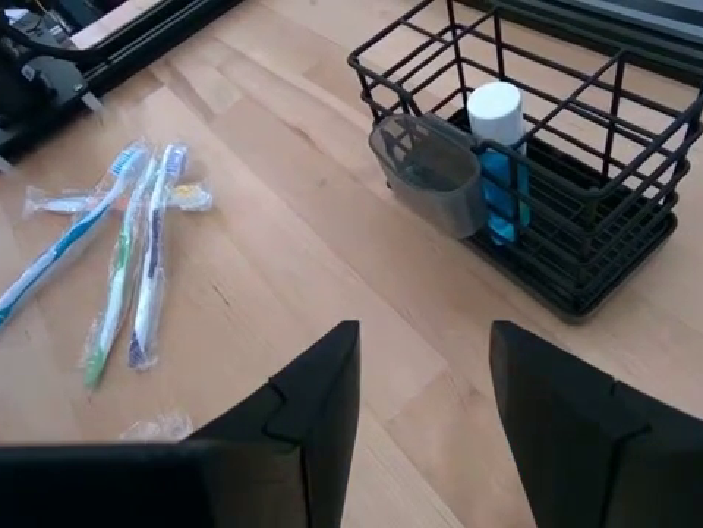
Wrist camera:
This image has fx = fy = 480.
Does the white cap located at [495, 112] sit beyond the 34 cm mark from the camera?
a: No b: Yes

a: No

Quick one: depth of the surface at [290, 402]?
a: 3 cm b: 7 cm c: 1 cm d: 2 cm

b: 7 cm

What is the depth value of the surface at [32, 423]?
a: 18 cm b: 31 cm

b: 31 cm

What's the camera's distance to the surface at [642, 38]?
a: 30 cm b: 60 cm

a: 30 cm

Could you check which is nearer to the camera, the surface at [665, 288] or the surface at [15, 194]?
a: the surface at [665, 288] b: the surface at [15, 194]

a: the surface at [665, 288]

